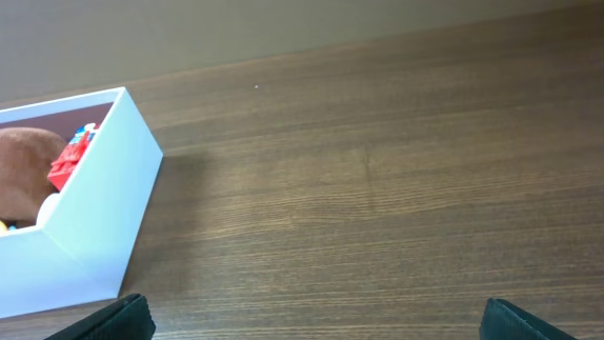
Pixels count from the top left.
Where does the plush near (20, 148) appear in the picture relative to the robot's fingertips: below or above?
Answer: above
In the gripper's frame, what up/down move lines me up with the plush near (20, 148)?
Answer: down 0.024 metres
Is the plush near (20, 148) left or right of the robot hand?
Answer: left
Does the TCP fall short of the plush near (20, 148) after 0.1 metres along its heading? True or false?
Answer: true
